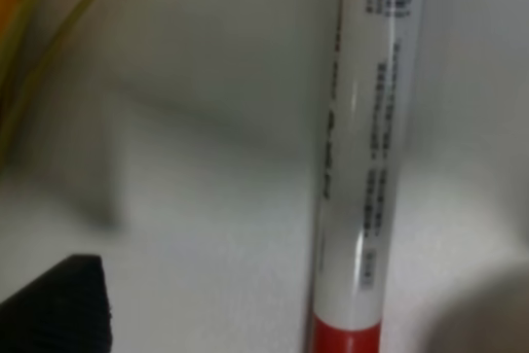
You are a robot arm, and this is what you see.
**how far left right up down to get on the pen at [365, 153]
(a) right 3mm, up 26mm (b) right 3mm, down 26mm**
(a) right 3mm, up 26mm

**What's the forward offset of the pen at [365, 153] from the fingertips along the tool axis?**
13mm.

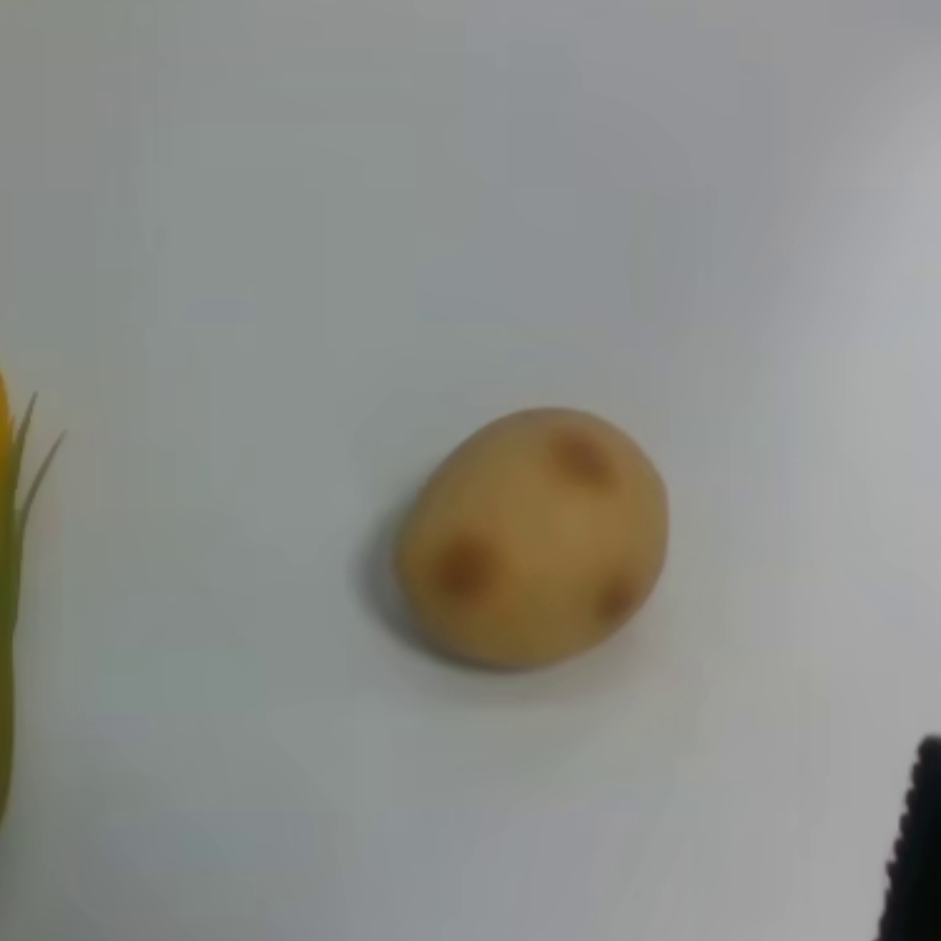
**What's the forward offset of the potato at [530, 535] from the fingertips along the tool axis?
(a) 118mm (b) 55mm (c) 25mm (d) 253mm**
(d) 253mm

